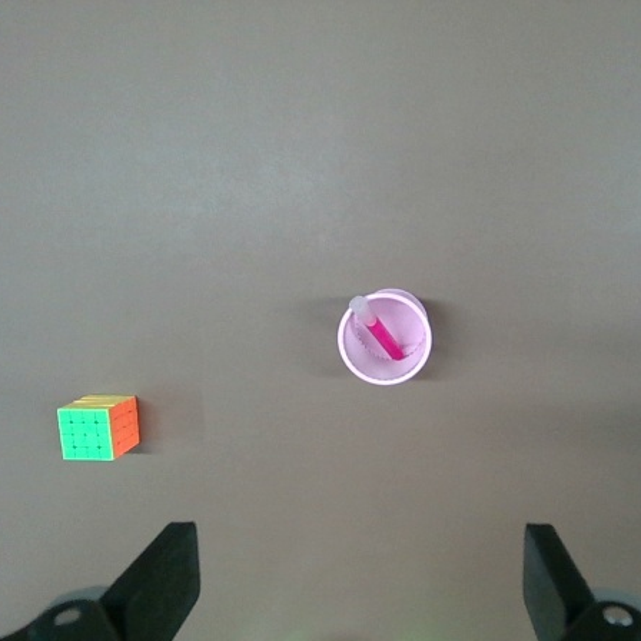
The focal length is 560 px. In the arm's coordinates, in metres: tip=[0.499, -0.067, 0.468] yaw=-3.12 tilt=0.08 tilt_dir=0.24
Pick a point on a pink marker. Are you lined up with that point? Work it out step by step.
Pink marker: at (361, 308)
Going straight down, the gripper lands at: (417, 372)
Error right in the image ≈ -0.052 m
Error up in the image ≈ 0.063 m
Image right, in the arm's axes = (cos(yaw), sin(yaw)) = (cos(-3.12), sin(-3.12)) = (-1.000, -0.022)
Image up, in the arm's axes = (-sin(yaw), cos(yaw)) = (0.022, -1.000)
Move = error right · image right + error up · image up = -0.052 · (-1.000, -0.022) + 0.063 · (0.022, -1.000) = (0.053, -0.062) m
Goal = tip + move = (0.499, -0.067) + (0.053, -0.062) = (0.552, -0.129) m
Length of the move = √(0.053² + (-0.062)²) = 0.082 m
Lined up (within 0.02 m)? 0.082 ≥ 0.02, so no
